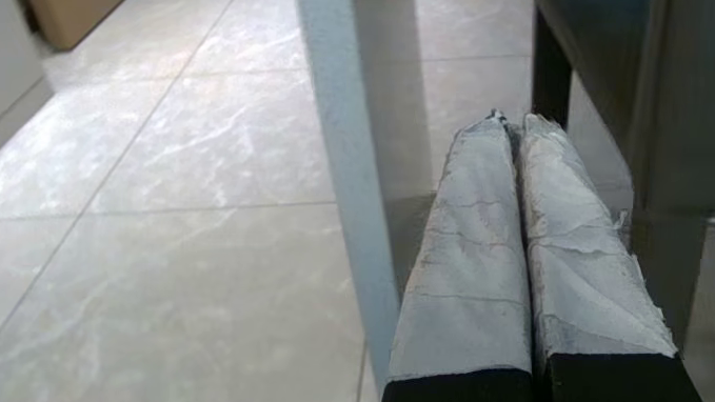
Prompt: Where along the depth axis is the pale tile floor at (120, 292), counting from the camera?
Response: Maybe 123.3 cm.

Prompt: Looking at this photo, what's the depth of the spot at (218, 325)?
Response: Close to 113.4 cm.

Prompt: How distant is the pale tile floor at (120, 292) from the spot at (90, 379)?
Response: The distance is about 18.9 cm.

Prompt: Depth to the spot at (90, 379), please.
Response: Close to 108.1 cm.

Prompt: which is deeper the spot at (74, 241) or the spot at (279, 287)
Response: I'd go with the spot at (74, 241).

